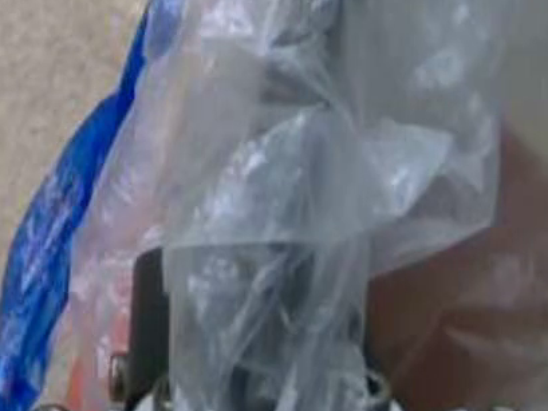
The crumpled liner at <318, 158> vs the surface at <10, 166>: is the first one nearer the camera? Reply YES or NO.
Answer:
YES
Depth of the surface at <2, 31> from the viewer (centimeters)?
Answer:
roughly 42.5 centimeters
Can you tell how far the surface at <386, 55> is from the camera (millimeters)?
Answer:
roughly 119 millimeters
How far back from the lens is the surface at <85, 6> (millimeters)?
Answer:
roughly 445 millimeters
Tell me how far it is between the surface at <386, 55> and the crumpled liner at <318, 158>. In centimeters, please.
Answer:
roughly 2.2 centimeters
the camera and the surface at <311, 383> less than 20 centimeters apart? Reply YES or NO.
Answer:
YES
